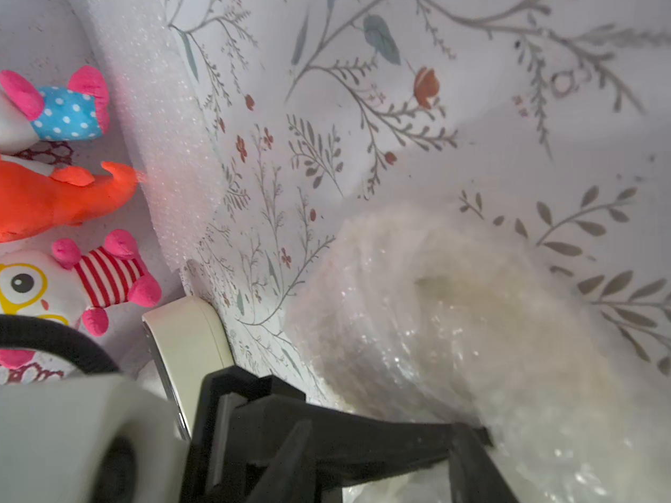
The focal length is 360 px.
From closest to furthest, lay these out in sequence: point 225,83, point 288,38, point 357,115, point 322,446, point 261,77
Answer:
1. point 322,446
2. point 357,115
3. point 288,38
4. point 261,77
5. point 225,83

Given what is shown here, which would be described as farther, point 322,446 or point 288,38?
point 288,38

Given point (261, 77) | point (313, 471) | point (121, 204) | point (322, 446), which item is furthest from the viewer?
point (121, 204)

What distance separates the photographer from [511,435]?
0.110m

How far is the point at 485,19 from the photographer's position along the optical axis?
96mm

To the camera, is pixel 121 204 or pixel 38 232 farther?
pixel 121 204

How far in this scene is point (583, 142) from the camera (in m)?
0.084

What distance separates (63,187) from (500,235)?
0.599 m

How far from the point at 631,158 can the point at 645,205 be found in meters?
0.011

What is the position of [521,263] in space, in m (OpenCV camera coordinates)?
(0.059, 0.003, 0.106)

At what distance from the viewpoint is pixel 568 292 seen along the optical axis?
98 mm

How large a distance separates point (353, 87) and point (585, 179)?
0.321ft

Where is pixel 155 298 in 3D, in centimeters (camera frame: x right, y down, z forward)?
(-26.7, 6.6, 58.4)

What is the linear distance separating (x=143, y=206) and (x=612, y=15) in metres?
0.644

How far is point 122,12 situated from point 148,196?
23.1cm

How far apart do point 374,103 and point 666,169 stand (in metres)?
0.100

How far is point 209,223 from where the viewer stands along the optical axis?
39.0 cm

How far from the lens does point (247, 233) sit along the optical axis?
30.8 cm

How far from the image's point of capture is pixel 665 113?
0.225 feet

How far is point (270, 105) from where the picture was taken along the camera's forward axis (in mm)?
211

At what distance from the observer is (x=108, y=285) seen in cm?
55.4

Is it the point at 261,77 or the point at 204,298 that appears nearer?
the point at 261,77

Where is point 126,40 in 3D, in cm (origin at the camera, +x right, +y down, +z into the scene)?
(-22.7, -21.9, 42.3)
